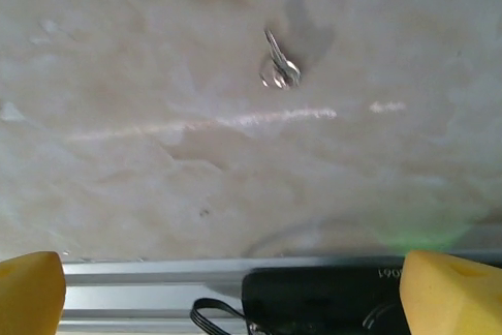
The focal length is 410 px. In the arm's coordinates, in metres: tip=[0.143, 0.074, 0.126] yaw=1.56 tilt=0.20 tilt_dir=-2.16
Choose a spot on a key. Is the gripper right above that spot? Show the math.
Key: at (279, 62)
Going straight down, the gripper lands at: (271, 112)
Offset right in the image ≈ 0.003 m
Offset up in the image ≈ 0.025 m
Image right, in the arm's axes = (cos(yaw), sin(yaw)) = (cos(1.56), sin(1.56)) = (0.011, 1.000)
Image up, in the arm's axes = (-sin(yaw), cos(yaw)) = (-1.000, 0.011)
Move = offset right * image right + offset up * image up = 0.003 * (0.011, 1.000) + 0.025 * (-1.000, 0.011) = (-0.025, 0.003) m
Goal = tip + move = (0.143, 0.074) + (-0.025, 0.003) = (0.118, 0.077) m
Distance to move = sqrt((-0.025)^2 + 0.003^2) = 0.025 m
Lined up (within 0.02 m)? 0.025 >= 0.02, so no
